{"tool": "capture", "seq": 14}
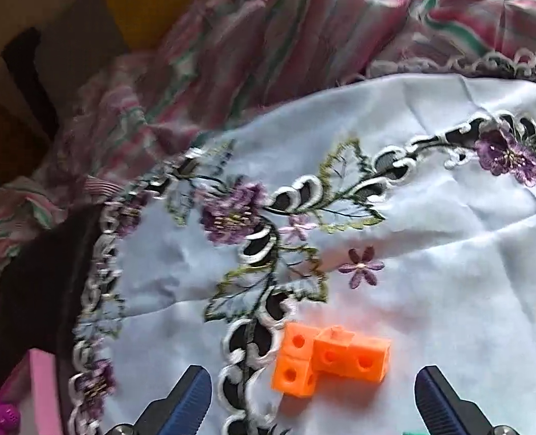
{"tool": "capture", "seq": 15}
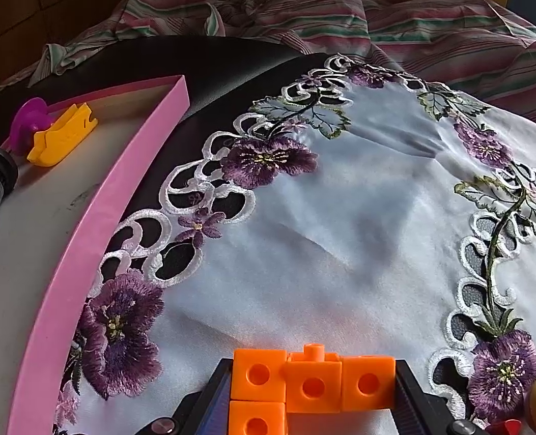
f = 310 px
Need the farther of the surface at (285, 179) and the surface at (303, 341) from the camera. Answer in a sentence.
Between the surface at (303, 341) and the surface at (285, 179), the one that lies farther from the camera is the surface at (285, 179).
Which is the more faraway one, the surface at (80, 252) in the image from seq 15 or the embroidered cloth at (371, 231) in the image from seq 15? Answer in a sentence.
Between the surface at (80, 252) in the image from seq 15 and the embroidered cloth at (371, 231) in the image from seq 15, the more distant from the lens is the embroidered cloth at (371, 231) in the image from seq 15.
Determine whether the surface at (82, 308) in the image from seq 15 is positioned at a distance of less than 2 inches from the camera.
no
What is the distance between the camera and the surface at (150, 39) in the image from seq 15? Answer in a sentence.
The surface at (150, 39) in the image from seq 15 is at a depth of 19.3 inches.
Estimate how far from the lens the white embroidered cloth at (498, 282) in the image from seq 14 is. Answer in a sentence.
Judging by eye, the white embroidered cloth at (498, 282) in the image from seq 14 is 5.7 inches from the camera.
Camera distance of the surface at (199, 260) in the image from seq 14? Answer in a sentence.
The distance between the camera and the surface at (199, 260) in the image from seq 14 comes out to 9.7 inches.
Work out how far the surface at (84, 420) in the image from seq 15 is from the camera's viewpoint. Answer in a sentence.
Judging by eye, the surface at (84, 420) in the image from seq 15 is 3.8 inches from the camera.
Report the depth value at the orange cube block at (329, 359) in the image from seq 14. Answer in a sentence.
The estimated depth of the orange cube block at (329, 359) in the image from seq 14 from the camera is 5.9 inches.
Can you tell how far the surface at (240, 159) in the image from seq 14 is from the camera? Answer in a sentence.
In camera coordinates, the surface at (240, 159) in the image from seq 14 has a depth of 11.6 inches.
